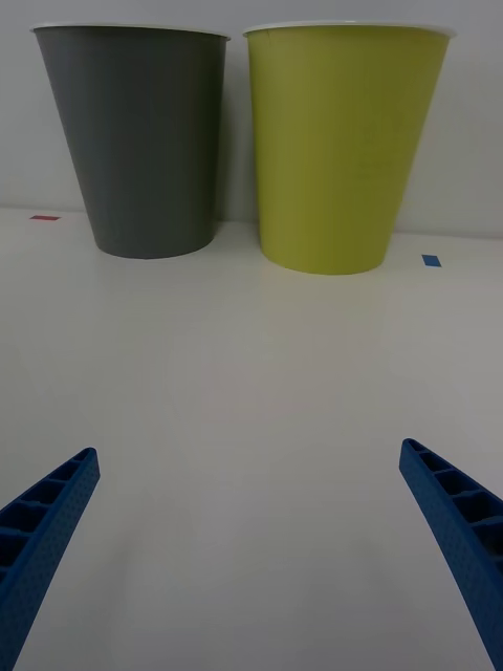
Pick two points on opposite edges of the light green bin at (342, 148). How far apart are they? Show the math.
Real size ≈ 23.2 cm
Edge pixels: (348, 24), (348, 274)
Apparent size = 274 - 24 = 250 px
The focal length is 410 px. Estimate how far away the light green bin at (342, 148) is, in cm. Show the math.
Depth = focal length · real size / apparent size = 410 · 23.2 / 250 = 38.0 cm
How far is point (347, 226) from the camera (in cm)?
43.8
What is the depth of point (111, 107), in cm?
39.7
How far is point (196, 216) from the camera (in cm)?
50.3
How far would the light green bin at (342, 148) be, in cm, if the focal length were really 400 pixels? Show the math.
Depth = focal length · real size / apparent size = 400 · 23.2 / 250 = 37.1 cm
